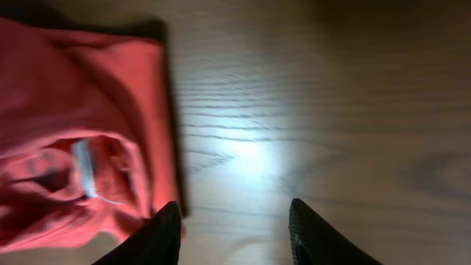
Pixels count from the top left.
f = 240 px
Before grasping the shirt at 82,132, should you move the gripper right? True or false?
False.
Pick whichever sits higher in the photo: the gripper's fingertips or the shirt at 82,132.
The shirt at 82,132.
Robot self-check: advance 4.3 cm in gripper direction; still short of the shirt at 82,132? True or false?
True.
